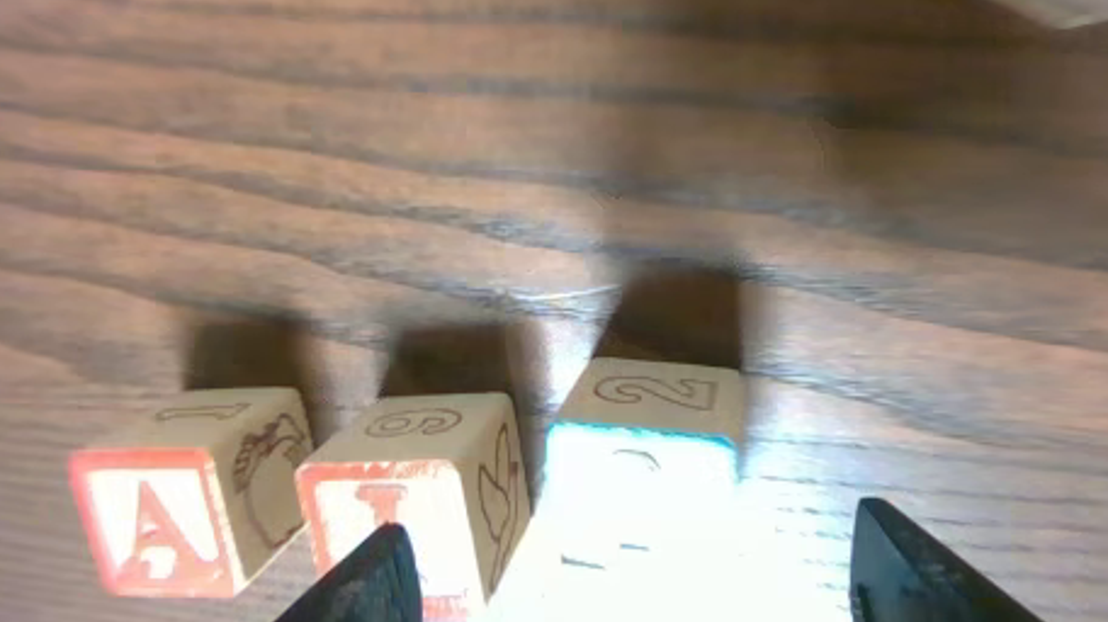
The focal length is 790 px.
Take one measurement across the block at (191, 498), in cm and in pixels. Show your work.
Real span: about 4.0 cm
Edge pixels: (191, 392), (191, 596)
Span in the image = 596 - 392 = 204 px
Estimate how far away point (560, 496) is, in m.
0.125
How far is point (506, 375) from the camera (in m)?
0.155
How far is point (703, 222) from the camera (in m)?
0.140
